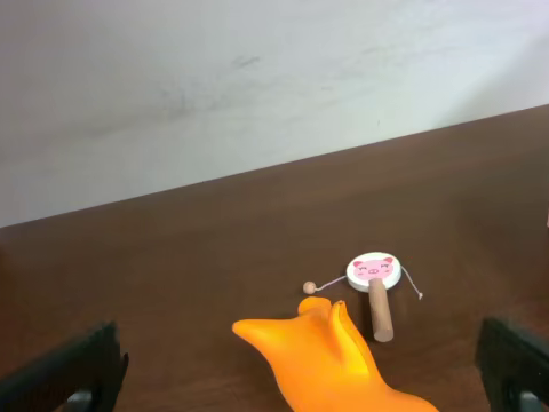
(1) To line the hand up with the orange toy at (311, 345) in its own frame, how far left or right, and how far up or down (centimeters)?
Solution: 0.5 cm right; 10.3 cm down
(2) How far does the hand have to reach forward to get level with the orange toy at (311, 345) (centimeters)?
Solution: 9.5 cm
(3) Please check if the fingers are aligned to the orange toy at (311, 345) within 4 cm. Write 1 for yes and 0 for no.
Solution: 0
